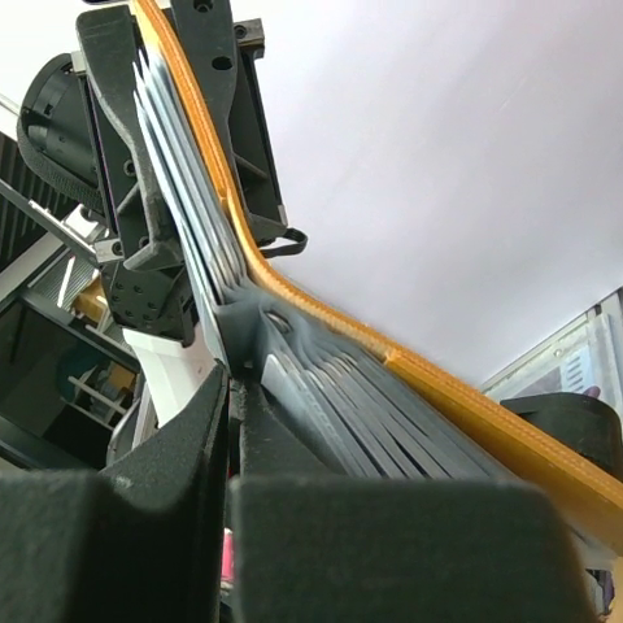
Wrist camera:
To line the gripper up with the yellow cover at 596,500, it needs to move 7.1cm right.
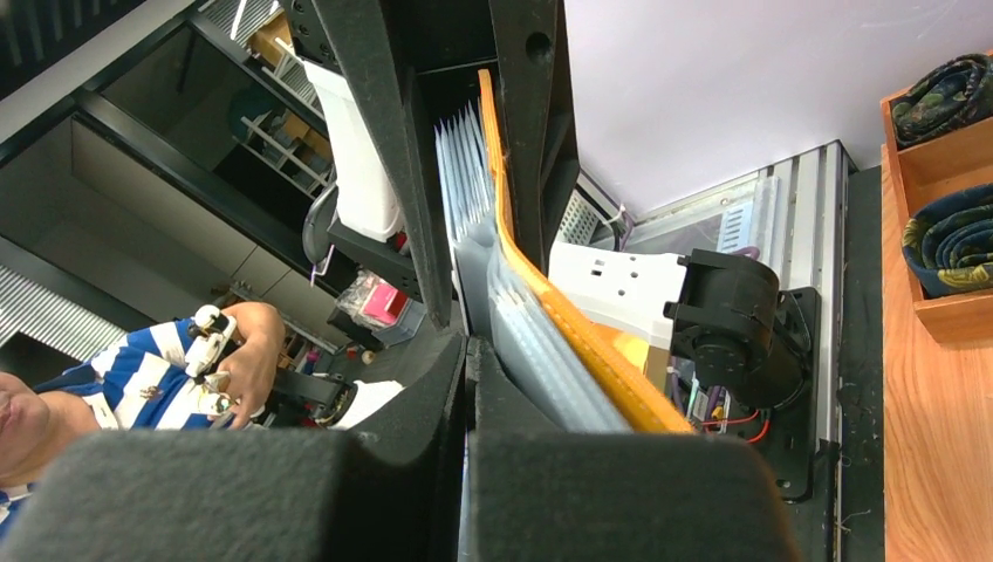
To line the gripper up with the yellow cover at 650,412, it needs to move 3.1cm right.
